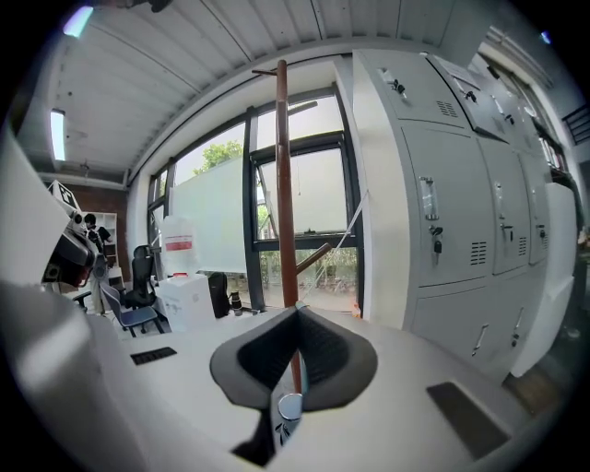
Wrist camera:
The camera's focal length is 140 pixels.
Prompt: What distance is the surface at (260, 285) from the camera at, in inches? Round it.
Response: I'd estimate 53 in.

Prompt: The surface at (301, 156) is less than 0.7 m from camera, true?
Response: Nope.

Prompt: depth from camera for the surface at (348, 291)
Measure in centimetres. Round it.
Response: Estimated at 119 cm.

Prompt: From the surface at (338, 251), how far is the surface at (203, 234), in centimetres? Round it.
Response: Roughly 161 cm.

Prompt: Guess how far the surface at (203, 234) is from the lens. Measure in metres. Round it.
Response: The camera is 1.59 m from the surface at (203, 234).

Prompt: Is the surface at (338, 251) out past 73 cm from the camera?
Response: Yep.

